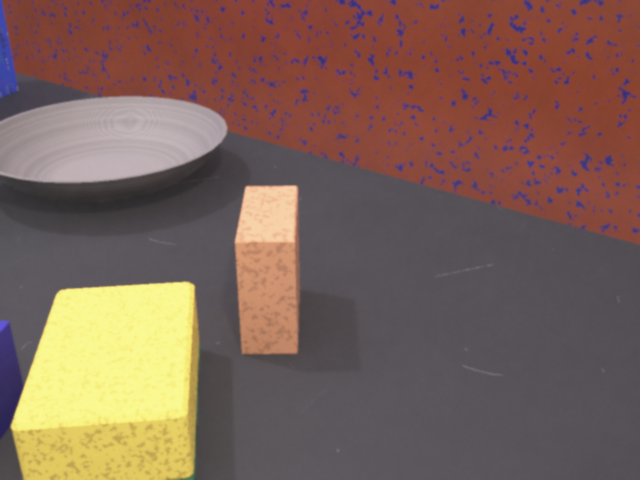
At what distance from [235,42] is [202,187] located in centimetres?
29.9

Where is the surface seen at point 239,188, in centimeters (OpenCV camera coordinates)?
(-6.0, -3.9, 60.3)

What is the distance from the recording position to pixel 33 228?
54.5cm

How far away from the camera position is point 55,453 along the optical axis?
12.31 inches

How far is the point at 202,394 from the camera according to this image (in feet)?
1.265

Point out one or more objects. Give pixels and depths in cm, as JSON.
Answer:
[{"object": "bowl", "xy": [106, 147], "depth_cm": 66.4}]

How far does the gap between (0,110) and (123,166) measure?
216mm

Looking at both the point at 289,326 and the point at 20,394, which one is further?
the point at 289,326

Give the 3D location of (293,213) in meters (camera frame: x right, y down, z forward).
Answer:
(-0.014, -0.014, 0.410)

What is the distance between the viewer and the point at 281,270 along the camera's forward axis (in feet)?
1.282

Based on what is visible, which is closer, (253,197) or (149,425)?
(149,425)

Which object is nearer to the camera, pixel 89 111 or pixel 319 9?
pixel 89 111

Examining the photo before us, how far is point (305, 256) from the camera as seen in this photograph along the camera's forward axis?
0.508m

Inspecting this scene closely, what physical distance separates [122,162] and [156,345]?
1.049 feet

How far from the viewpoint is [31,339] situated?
16.84 inches

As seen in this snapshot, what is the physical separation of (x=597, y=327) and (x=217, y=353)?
0.204 metres

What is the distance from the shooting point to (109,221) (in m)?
0.554

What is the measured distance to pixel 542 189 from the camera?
2.280ft
